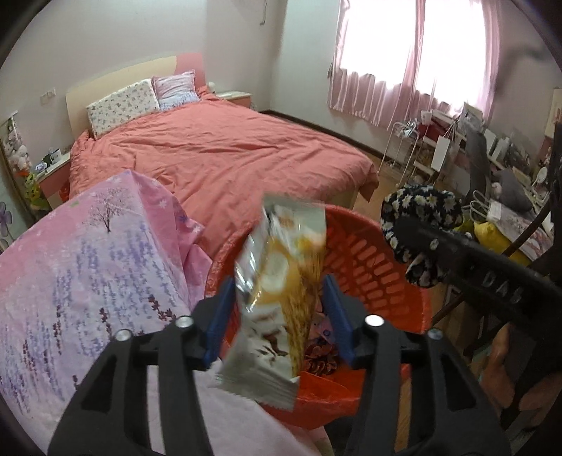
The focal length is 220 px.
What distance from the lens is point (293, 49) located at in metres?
2.053

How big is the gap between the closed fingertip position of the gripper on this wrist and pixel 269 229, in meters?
0.037

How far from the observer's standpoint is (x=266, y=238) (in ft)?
0.450

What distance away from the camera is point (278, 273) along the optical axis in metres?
0.121

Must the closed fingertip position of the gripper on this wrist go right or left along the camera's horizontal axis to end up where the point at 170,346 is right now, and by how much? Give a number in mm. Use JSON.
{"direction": "left", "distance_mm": 37}

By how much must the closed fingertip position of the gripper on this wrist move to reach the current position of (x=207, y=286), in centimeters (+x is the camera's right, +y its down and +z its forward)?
(-7.7, 2.6, 8.3)

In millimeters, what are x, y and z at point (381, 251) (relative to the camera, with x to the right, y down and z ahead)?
(152, 34, 300)

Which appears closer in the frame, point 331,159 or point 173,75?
point 331,159

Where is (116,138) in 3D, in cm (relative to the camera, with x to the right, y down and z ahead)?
(-119.2, -65.8, 113.4)

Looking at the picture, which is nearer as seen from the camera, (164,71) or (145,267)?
(145,267)

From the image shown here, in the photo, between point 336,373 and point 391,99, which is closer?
point 336,373

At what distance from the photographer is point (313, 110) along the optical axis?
2.424 m

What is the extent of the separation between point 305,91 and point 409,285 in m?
2.777

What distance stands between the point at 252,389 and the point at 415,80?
228.6 cm

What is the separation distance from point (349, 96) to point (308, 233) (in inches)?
96.10

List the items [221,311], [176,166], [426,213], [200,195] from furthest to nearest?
1. [176,166]
2. [200,195]
3. [426,213]
4. [221,311]

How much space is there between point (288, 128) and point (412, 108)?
134.6cm

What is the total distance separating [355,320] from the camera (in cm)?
7.8

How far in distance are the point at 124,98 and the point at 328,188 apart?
6.145ft

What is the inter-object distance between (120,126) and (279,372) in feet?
6.669

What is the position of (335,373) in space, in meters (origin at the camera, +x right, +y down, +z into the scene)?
(0.105, 0.273, 0.331)

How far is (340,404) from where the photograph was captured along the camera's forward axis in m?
0.135

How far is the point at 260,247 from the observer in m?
0.134

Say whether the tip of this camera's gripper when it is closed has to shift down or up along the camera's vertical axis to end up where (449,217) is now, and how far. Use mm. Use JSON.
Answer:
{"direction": "up", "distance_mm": 42}

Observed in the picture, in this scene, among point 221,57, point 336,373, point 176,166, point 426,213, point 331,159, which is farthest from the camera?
point 221,57

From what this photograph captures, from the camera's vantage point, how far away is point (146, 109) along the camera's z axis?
141.9cm

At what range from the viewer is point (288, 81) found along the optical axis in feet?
7.863
